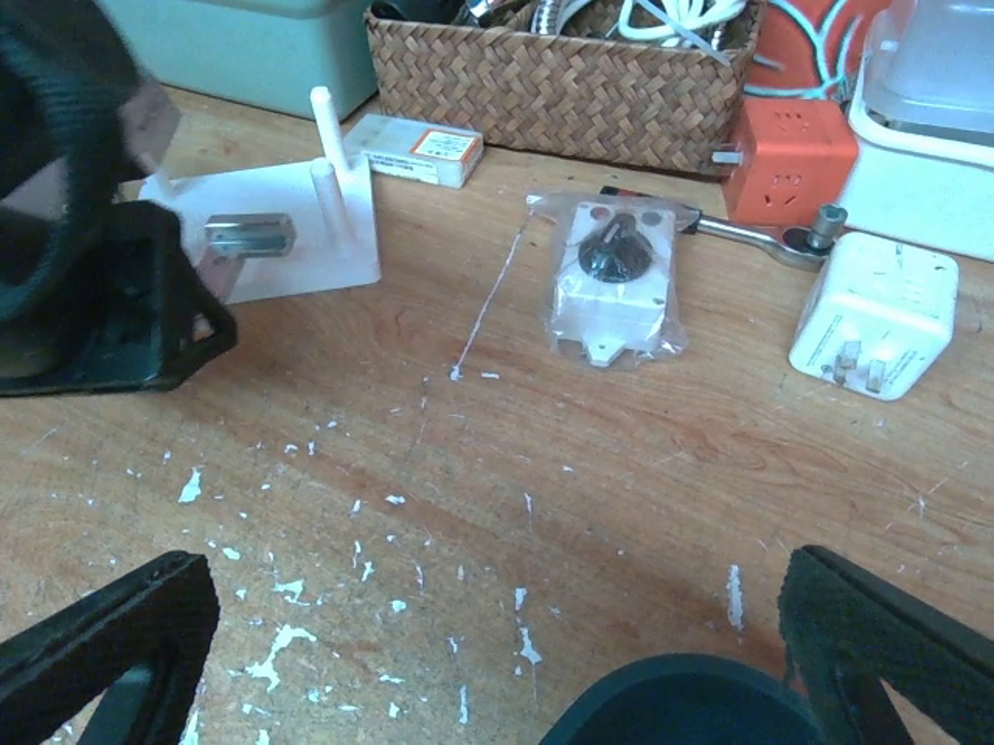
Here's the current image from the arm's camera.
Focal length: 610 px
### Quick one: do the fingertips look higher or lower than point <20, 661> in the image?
higher

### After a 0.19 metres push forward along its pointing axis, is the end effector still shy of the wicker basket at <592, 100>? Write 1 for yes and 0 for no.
1

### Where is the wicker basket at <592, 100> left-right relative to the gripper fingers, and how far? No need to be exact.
right by 2 inches

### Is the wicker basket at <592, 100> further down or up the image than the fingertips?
up

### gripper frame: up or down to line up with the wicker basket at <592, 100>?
up

